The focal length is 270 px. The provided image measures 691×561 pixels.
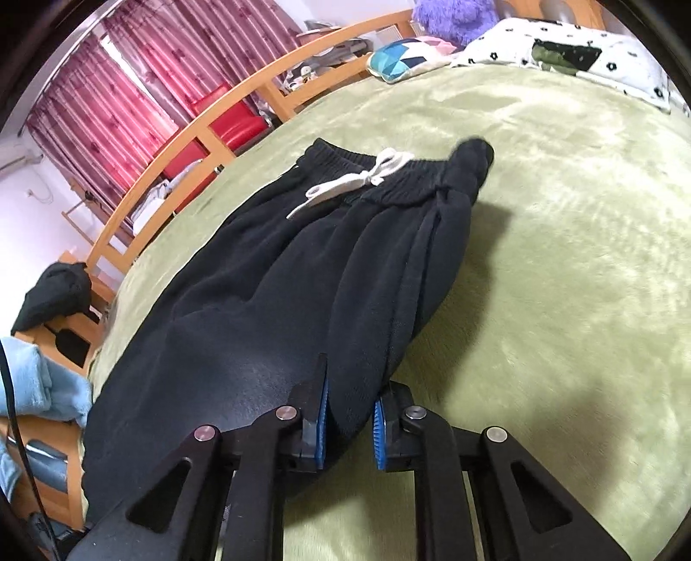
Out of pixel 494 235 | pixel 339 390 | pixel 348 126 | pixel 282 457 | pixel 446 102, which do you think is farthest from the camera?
pixel 348 126

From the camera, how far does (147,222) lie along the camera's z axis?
794 mm

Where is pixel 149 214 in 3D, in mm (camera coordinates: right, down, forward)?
(-1436, -575, 1436)

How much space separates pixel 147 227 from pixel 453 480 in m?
1.16

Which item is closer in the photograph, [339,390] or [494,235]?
[339,390]

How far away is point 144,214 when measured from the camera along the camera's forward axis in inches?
56.48

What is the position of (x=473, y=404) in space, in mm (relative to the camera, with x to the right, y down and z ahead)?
(63, 56, 116)

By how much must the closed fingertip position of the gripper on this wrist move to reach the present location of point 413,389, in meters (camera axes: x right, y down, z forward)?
(0.034, 0.016, 0.007)

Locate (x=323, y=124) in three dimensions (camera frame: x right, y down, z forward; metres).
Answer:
(-0.067, -0.430, 0.568)

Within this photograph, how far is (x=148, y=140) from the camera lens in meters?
1.43

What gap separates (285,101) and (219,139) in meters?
0.27

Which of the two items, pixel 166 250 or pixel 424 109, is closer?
pixel 424 109

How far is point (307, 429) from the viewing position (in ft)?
0.24

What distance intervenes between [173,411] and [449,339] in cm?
23.1

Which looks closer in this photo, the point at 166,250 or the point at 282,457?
the point at 282,457

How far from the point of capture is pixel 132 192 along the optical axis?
0.68 metres

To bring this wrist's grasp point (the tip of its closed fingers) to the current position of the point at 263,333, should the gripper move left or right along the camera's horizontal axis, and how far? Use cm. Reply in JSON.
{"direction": "left", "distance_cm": 6.2}

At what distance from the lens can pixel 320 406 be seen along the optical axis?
0.272ft

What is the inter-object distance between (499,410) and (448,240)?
8.8 cm

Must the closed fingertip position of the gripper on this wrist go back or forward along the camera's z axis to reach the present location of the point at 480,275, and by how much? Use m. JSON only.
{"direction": "forward", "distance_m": 0.026}

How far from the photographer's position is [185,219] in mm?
711

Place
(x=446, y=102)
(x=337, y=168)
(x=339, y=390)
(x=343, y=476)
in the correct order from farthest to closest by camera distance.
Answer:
(x=446, y=102) > (x=337, y=168) > (x=343, y=476) > (x=339, y=390)

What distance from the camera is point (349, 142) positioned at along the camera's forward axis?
0.40 m

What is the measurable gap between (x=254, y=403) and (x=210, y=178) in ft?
3.15

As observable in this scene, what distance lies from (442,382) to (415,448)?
7.1cm

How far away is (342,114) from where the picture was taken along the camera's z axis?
1.802ft

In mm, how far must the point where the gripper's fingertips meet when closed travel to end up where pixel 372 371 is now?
36
